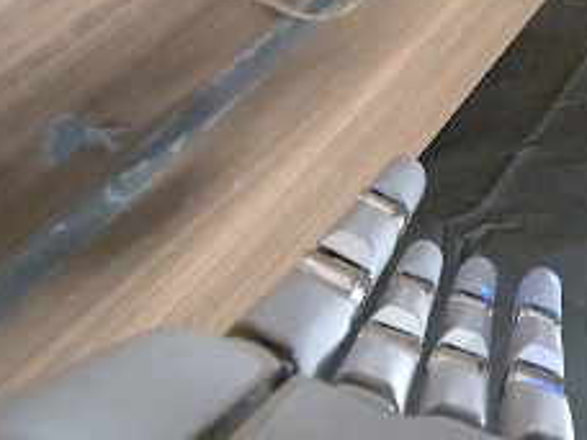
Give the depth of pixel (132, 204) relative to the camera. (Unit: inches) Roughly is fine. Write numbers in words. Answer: Nine inches
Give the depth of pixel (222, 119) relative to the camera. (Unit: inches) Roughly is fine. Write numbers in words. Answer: Ten inches
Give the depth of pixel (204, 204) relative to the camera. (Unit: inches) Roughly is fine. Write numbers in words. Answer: Eleven inches
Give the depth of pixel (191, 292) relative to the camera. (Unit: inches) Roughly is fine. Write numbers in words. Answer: Twelve inches
